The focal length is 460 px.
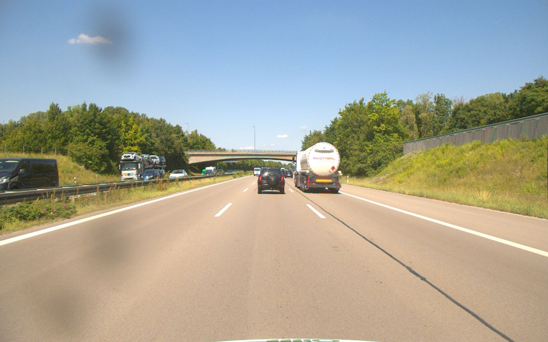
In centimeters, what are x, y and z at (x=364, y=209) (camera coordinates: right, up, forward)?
(351, -161, 1891)

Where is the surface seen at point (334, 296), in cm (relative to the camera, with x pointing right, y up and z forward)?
(70, -151, 567)

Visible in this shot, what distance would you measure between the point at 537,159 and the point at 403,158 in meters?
29.1

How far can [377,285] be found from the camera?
243 inches

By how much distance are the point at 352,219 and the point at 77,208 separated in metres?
9.40

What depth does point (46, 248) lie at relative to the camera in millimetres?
8635

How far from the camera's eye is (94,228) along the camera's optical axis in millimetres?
11718

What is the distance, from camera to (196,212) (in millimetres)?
16149

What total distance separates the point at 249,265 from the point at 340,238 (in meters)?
3.60

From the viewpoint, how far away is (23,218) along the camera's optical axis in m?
12.2

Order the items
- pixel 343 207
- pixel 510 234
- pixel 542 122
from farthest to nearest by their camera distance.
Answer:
pixel 542 122
pixel 343 207
pixel 510 234

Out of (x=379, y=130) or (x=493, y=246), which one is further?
(x=379, y=130)

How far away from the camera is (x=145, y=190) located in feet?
88.9

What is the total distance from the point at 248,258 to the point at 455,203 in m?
19.1

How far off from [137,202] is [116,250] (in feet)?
41.1

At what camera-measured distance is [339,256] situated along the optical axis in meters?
8.24

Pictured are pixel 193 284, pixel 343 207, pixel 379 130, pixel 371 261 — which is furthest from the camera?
pixel 379 130

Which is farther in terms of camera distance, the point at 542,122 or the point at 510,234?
the point at 542,122

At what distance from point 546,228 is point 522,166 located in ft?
58.6

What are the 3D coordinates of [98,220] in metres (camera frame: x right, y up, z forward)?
(-5.23, -1.45, 13.41)

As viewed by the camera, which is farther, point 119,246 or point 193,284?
point 119,246

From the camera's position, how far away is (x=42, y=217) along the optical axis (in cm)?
1286

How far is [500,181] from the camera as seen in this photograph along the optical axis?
95.3 feet
